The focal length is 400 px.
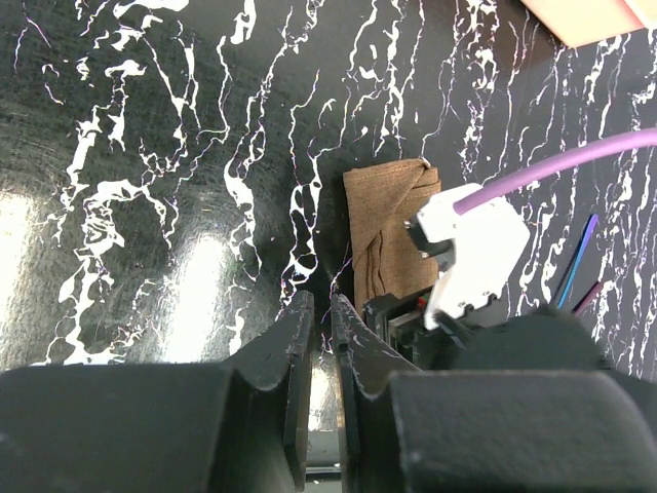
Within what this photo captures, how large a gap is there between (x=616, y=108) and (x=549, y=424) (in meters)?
0.65

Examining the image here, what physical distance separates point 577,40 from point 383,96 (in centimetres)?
26.7

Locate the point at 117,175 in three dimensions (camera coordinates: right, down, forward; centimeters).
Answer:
(-13.6, -4.8, 25.4)

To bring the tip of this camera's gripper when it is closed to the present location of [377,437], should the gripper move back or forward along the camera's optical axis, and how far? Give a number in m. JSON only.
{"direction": "back", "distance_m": 0.098}

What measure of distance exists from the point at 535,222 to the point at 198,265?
0.38 metres

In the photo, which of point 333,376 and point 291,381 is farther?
point 333,376

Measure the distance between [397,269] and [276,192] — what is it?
0.12m

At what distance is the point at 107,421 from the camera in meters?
0.03

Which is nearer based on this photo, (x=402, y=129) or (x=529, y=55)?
(x=402, y=129)

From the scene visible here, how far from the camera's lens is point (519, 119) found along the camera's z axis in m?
0.43

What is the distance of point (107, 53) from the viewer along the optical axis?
24.6cm

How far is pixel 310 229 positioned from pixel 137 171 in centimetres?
13.2

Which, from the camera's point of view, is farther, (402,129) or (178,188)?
(402,129)

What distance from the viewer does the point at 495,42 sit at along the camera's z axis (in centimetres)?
40.9

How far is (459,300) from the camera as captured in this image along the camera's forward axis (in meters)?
0.22

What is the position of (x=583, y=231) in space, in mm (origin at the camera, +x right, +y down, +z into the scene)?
(326, -24, 510)

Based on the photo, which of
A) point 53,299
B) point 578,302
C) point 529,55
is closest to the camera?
point 53,299

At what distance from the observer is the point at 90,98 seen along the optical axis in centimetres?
24.4

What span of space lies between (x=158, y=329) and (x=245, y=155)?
0.449 feet

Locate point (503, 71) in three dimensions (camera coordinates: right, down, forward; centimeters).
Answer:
(18.3, -18.9, 41.8)

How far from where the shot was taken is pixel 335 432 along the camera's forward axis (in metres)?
0.35

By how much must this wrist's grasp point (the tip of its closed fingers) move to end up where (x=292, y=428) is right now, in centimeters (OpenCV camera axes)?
(-0.6, 1.6, -6.9)

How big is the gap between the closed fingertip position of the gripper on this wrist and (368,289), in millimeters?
191

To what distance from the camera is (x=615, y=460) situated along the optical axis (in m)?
0.03

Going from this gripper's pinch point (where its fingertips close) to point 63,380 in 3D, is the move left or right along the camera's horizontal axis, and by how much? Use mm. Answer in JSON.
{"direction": "left", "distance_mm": 20}

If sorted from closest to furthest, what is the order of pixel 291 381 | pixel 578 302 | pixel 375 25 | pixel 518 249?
pixel 291 381, pixel 518 249, pixel 375 25, pixel 578 302

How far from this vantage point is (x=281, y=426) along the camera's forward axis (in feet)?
0.22
